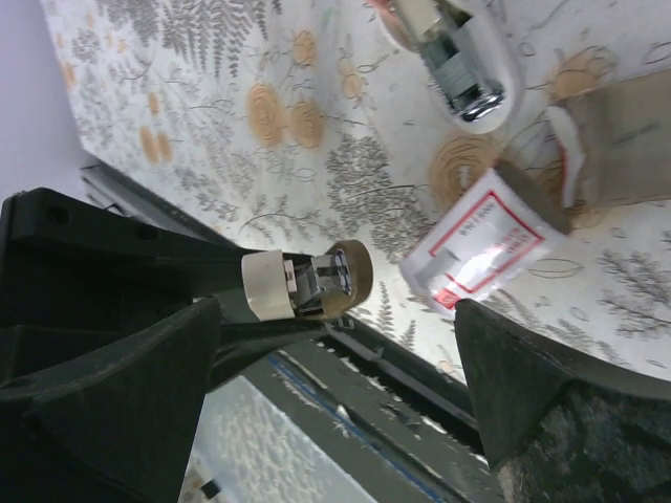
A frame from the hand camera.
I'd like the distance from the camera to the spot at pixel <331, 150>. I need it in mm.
230 millimetres
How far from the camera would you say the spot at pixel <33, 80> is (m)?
0.573 metres
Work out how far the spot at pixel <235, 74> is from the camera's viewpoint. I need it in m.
0.270 metres
